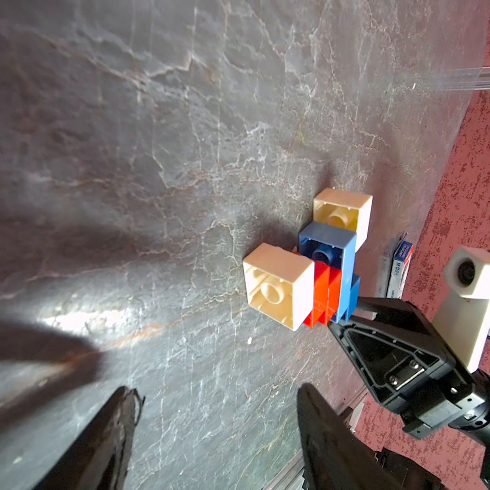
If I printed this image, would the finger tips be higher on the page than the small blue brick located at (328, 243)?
No.
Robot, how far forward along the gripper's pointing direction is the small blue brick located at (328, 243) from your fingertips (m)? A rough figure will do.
0.09 metres.
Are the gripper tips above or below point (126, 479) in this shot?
In the shot, the gripper tips are above point (126, 479).
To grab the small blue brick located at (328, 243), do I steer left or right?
From what I can see, right.
